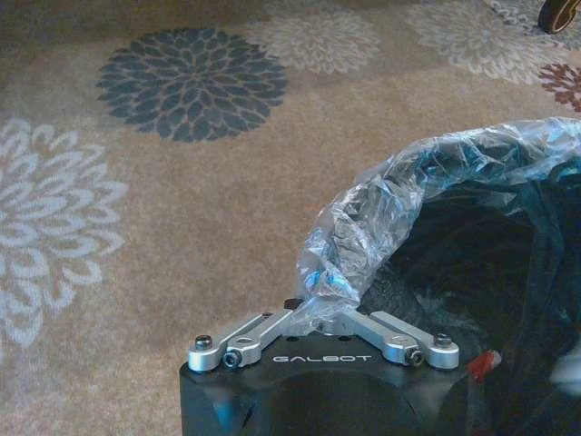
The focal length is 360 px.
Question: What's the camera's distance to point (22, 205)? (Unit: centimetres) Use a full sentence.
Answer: Measured from the camera, point (22, 205) is 52.9 cm away.

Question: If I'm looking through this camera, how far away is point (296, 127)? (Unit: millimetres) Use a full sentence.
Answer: Seen from the camera, point (296, 127) lies at a depth of 689 mm.

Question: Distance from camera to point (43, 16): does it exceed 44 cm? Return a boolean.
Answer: true

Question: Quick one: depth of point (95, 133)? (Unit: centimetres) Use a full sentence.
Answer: The range from the camera to point (95, 133) is 62.4 cm.

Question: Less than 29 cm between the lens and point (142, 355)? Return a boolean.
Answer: false

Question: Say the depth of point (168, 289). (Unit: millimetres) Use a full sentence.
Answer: The z-distance from the camera to point (168, 289) is 488 mm.

